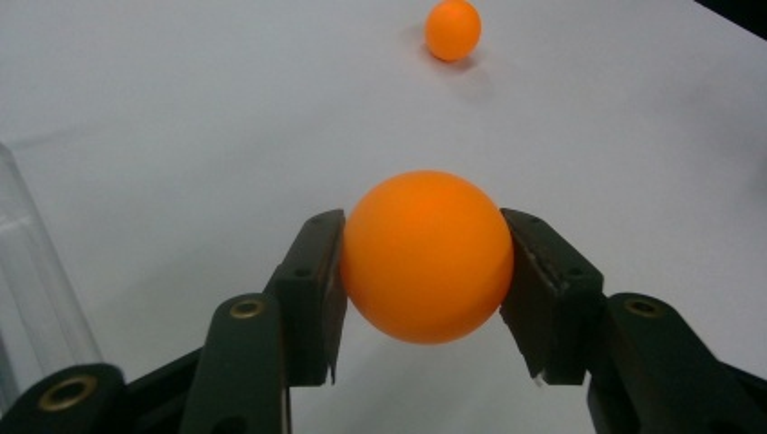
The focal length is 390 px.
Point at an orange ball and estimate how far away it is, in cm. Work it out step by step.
Location: (454, 22)
Endpoints: (426, 30), (480, 30)
Apparent span = 480 - 426 = 54 px
Physical span ≈ 3.7 cm
Distance = focal length * physical span / apparent span = 390 * 3.7 / 54 = 26.7 cm
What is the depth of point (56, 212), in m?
0.180
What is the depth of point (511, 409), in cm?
16.9
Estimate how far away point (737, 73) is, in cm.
35.5
